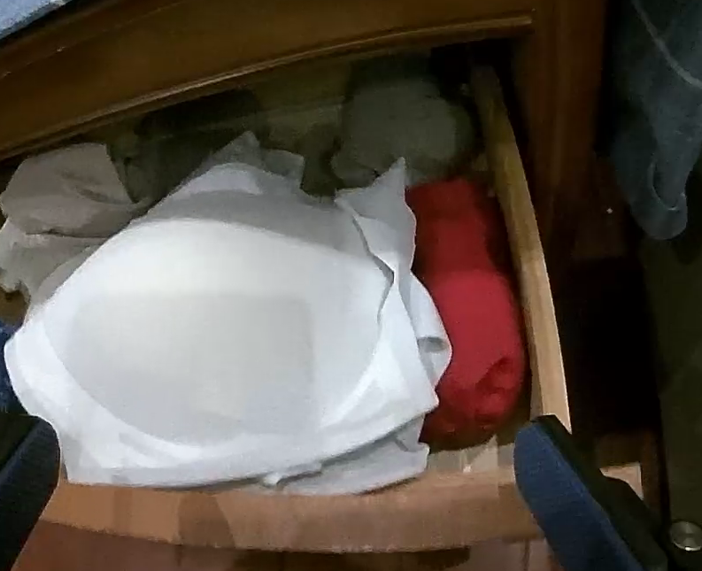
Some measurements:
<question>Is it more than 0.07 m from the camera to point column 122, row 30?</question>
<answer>yes</answer>
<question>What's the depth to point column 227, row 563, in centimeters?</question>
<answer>49.9</answer>
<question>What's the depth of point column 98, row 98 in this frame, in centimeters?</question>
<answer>20.6</answer>
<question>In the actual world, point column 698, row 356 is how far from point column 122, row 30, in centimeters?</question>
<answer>35.4</answer>
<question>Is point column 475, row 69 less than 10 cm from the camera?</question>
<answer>no</answer>
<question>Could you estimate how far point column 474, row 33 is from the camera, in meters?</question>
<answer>0.185</answer>
